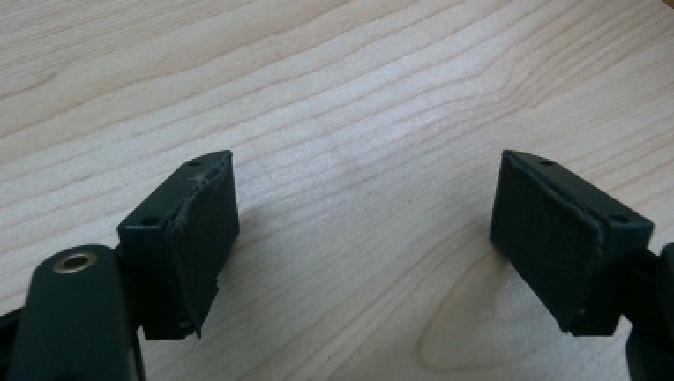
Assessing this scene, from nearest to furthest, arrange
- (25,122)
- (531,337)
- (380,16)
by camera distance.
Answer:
(531,337) → (25,122) → (380,16)

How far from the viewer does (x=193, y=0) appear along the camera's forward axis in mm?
140

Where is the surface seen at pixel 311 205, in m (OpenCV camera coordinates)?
(-0.007, 0.004, 0.106)

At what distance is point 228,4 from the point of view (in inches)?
5.50

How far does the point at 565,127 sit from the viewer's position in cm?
11.8

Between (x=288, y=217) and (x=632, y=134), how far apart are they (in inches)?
4.28

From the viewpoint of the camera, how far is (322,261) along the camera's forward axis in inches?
3.92

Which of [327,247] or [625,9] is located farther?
[625,9]

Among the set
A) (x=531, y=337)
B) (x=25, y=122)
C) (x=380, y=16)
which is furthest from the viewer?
(x=380, y=16)

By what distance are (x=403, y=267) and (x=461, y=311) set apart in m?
0.018

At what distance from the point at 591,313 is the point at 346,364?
52 millimetres

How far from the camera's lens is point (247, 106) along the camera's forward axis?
12.0 centimetres

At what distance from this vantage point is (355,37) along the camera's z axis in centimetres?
13.3

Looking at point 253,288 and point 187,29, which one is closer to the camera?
point 253,288

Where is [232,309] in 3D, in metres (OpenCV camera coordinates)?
(-0.026, 0.029, 0.094)

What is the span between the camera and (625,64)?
12.9 centimetres

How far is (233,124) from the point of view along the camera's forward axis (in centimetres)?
11.7

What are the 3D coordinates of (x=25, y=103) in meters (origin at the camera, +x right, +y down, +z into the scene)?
(-0.098, -0.027, 0.120)

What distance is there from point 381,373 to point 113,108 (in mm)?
110

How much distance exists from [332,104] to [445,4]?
0.063 metres

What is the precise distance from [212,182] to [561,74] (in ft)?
0.389

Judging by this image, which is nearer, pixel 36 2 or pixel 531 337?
pixel 531 337

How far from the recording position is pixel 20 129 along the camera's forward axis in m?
0.116
